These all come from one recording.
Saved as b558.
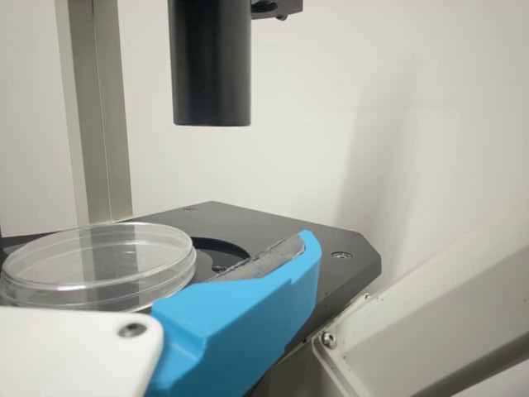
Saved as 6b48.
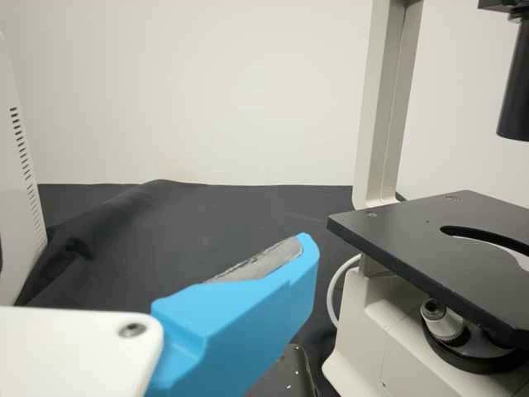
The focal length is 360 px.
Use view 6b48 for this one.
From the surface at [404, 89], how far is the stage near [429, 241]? 13.7 centimeters
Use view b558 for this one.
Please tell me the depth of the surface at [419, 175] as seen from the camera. 36.8 centimeters
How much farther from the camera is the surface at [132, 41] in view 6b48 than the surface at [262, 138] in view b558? 46.7 centimeters
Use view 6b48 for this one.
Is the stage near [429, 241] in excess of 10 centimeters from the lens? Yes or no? yes
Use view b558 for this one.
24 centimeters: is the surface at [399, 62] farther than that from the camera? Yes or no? yes
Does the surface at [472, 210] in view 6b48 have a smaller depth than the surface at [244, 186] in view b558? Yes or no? yes
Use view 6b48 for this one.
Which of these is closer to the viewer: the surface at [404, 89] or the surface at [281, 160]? the surface at [404, 89]
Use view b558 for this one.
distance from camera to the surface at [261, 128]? 44.9 centimeters
